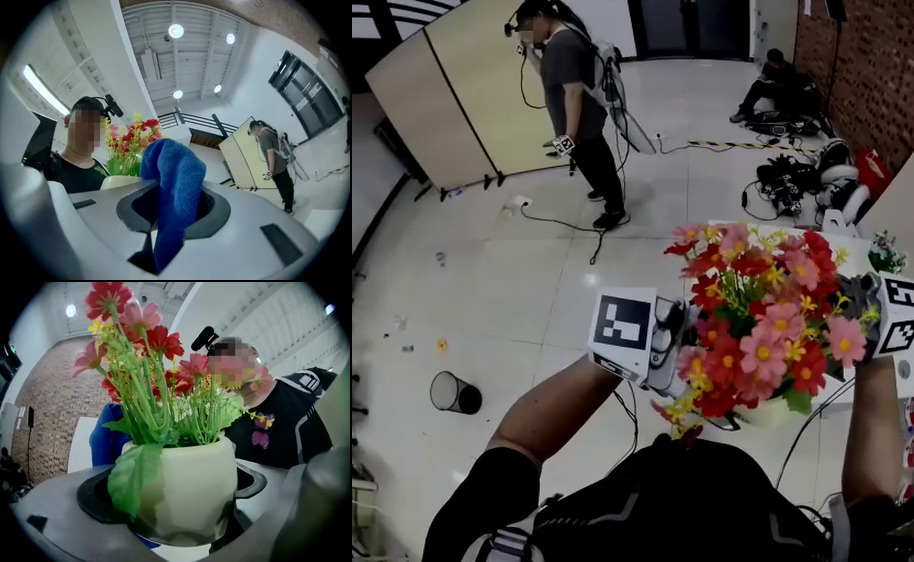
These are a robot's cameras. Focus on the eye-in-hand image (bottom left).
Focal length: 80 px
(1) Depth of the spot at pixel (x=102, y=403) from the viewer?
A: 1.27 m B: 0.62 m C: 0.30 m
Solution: A: 1.27 m
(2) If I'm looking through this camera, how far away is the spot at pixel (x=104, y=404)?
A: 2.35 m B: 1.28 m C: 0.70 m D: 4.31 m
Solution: B: 1.28 m
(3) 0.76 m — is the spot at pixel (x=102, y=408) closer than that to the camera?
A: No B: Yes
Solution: A: No
